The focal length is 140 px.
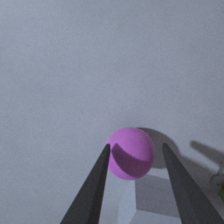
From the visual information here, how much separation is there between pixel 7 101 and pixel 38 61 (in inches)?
2.95

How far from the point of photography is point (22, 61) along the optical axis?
185 millimetres

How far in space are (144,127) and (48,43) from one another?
0.161 m

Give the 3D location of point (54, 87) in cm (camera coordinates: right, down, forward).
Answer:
(-7.3, -3.1, 19.3)

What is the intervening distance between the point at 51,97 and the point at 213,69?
8.42 inches

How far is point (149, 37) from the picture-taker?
0.155 metres

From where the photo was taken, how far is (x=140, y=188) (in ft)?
0.679

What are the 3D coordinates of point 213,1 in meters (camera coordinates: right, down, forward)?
(0.108, -0.117, 0.134)

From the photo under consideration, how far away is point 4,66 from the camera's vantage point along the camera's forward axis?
0.624 feet

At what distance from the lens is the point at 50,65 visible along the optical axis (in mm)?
182

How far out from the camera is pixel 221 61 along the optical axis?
0.505 ft

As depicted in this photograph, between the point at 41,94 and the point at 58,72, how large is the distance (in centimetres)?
4.0

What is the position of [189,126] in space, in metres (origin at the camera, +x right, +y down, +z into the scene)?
(0.116, 0.021, 0.191)

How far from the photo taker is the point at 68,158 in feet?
0.781

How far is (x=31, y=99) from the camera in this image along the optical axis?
0.204m

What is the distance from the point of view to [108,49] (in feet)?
0.545

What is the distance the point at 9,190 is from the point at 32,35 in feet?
0.897
